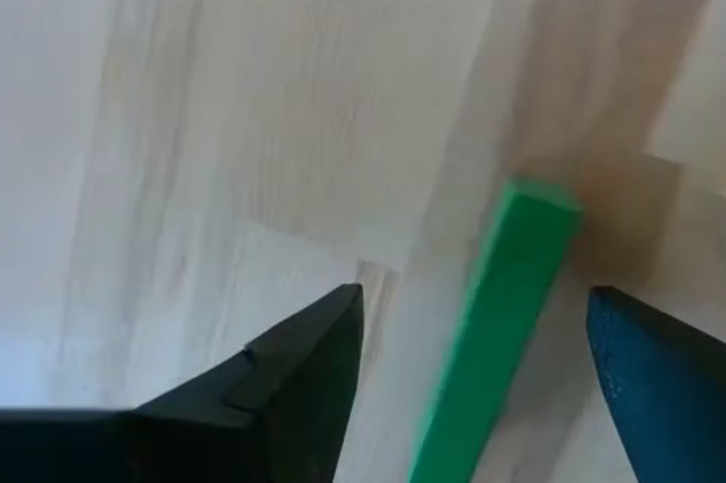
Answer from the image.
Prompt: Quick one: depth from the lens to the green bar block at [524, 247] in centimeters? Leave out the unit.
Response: 11.4

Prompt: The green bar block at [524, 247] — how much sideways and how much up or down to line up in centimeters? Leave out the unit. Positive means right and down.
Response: [+0.9, -1.1]

